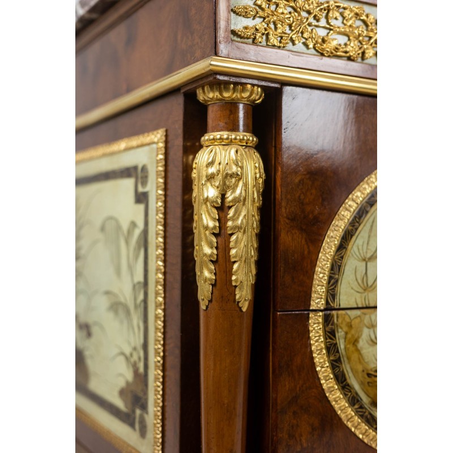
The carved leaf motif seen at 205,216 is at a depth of 82 cm.
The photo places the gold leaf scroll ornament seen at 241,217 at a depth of 82 cm.
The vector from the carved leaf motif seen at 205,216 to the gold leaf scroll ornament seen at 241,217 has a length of 3 cm.
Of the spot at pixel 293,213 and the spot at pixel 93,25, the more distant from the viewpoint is the spot at pixel 93,25.
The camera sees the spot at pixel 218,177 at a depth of 81 cm.
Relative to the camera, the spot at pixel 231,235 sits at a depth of 82 cm.
